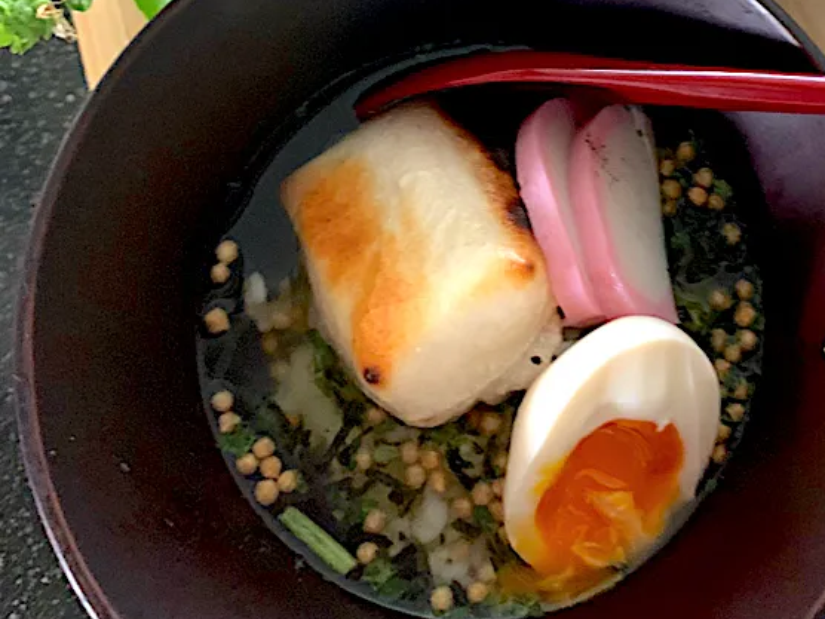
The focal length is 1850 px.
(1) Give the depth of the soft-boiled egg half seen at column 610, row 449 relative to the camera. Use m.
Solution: 0.340
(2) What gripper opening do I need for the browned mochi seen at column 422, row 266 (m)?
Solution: 0.041
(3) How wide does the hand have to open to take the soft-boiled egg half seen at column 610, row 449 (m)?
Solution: 0.036
